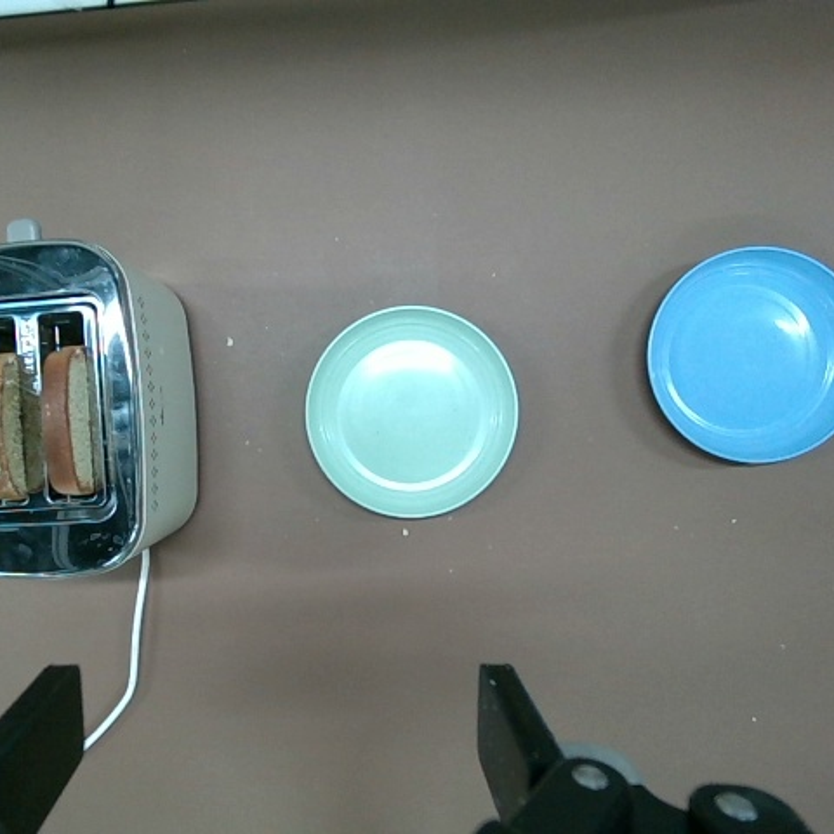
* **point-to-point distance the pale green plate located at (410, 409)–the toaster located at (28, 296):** 34.6 centimeters
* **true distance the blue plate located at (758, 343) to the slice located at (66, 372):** 60.3 centimeters
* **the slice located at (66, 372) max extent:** 9.9 centimeters
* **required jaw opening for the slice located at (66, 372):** 3.2 centimeters
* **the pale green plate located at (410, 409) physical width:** 19.7 centimeters
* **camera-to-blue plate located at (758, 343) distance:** 62.1 centimeters
